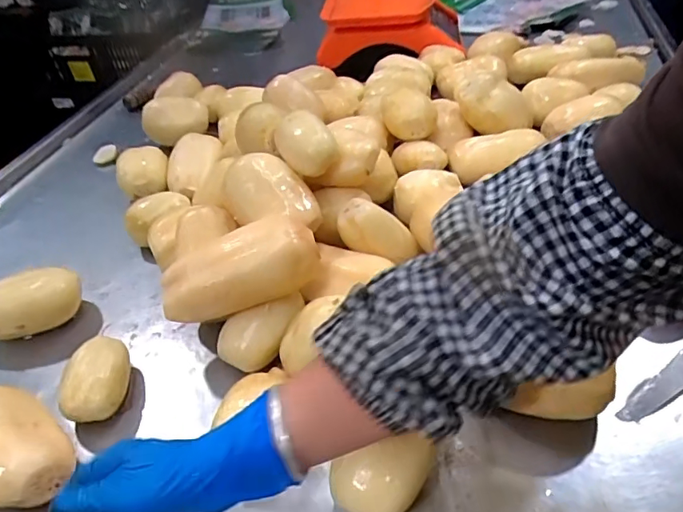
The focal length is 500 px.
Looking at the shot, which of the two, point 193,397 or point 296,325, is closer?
point 296,325

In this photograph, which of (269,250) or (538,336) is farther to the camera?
(269,250)

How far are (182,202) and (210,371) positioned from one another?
267 mm

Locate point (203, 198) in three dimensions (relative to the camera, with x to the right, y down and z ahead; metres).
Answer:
(-0.196, -0.081, 0.710)

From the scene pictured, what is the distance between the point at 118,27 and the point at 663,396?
1777mm

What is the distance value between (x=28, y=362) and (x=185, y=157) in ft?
1.173

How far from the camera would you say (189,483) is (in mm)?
318

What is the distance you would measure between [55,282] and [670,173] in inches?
23.45

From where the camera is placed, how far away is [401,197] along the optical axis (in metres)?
0.660

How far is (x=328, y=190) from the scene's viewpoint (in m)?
0.623

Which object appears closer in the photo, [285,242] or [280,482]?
[280,482]

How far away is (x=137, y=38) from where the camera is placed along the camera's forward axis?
5.049 feet

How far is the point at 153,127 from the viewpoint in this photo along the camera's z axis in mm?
896

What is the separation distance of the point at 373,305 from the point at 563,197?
125 millimetres

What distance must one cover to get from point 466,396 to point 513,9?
120.6 centimetres

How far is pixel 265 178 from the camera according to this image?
55.5 centimetres

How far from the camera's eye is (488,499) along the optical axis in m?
0.404

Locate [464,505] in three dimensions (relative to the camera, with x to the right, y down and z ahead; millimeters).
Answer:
(99, 200, 402)

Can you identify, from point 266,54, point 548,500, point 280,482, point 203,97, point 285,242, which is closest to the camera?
point 280,482

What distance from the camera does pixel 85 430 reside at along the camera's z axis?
482 millimetres

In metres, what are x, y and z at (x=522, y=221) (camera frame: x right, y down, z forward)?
(0.095, -0.018, 0.262)

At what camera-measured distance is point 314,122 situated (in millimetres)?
579

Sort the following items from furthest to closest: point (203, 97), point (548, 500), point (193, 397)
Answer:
point (203, 97) > point (193, 397) > point (548, 500)
